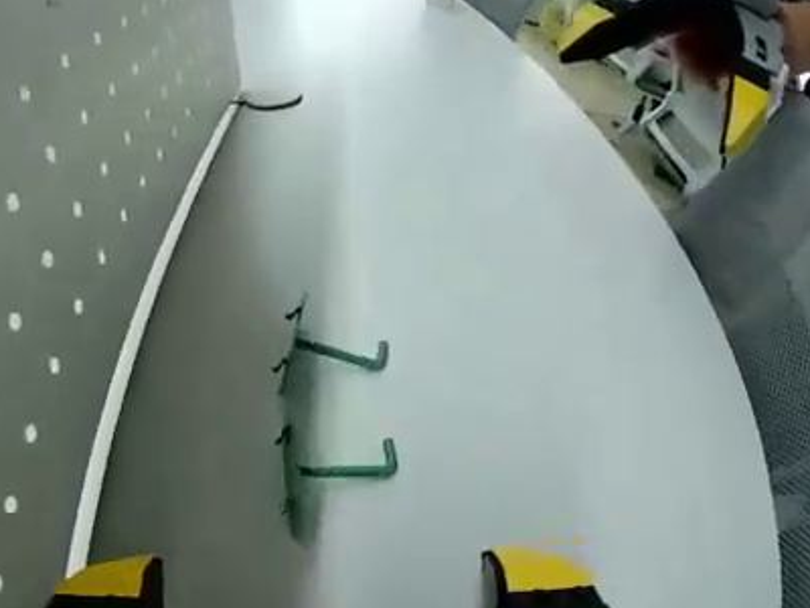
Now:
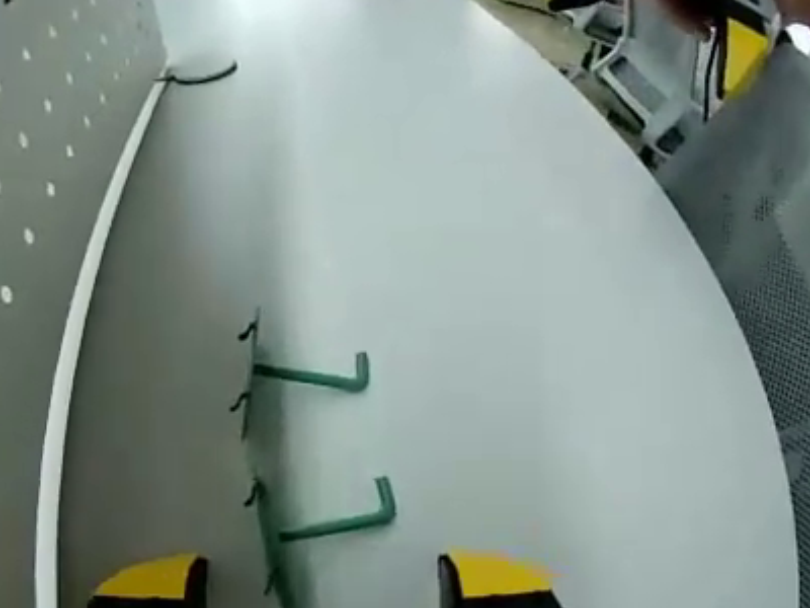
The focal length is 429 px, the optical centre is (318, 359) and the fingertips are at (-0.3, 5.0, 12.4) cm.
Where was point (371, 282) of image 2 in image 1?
[401, 285]
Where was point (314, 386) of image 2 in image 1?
[341, 361]
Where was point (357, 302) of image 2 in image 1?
[387, 300]
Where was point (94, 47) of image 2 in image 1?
[168, 51]
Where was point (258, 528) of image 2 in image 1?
[281, 463]
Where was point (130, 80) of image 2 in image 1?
[200, 88]
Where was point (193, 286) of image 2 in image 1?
[250, 277]
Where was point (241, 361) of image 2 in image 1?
[286, 336]
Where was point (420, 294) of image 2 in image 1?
[441, 299]
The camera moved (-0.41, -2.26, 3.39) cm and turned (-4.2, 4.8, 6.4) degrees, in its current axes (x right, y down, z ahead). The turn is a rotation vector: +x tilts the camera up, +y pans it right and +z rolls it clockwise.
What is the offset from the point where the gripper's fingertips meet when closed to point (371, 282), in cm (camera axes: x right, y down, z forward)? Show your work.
Match in image 1: (401, 285)
Lens distortion: small
Corrected for the turn = (401, 285) rotated by (4.2, -4.8, -6.4) degrees = (355, 246)
Parallax in y = 246 - 282 = -36 px
Pixels from centre = 246 - 359 = -113 px
Depth = (focal length * move down - pixels from centre * move ahead) / parallax = (429 * (-2.26) - (-113) * 3.39) / (-36) = (-969.54 - (-383.07)) / (-36) = -586.47 / (-36) = 16.3 cm
Right of the camera = (x - centre x) * depth / focal length = (371 - 318) * 16.3 / 429 = 2.0 cm
Down from the camera = (y - centre y) * depth / focal length = (282 - 359) * 16.3 / 429 = -2.9 cm
From the fingertips = (right, down, depth) - fingertips = (2.0, -2.9, 16.3) - (-0.3, 5.0, 12.4) = (2.3, -7.9, 3.9) cm
Would the fingertips close on that exact spot? no
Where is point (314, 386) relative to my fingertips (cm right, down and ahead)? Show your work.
Match in image 1: (341, 361)
Lens distortion: small
Corrected for the turn = (341, 361) rotated by (4.2, -4.8, -6.4) degrees = (303, 329)
Parallax in y = 329 - 386 = -57 px
Pixels from centre = 329 - 359 = -30 px
Depth = (focal length * move down - pixels from centre * move ahead) / parallax = (429 * (-2.26) - (-30) * 3.39) / (-57) = (-969.54 - (-101.7)) / (-57) = -867.84 / (-57) = 15.2 cm
Right of the camera = (x - centre x) * depth / focal length = (314 - 318) * 15.2 / 429 = -0.1 cm
Down from the camera = (y - centre y) * depth / focal length = (386 - 359) * 15.2 / 429 = 1.0 cm
From the fingertips = (right, down, depth) - fingertips = (-0.1, 1.0, 15.2) - (-0.3, 5.0, 12.4) = (0.2, -4.0, 2.8) cm
Would the fingertips close on that exact spot? no
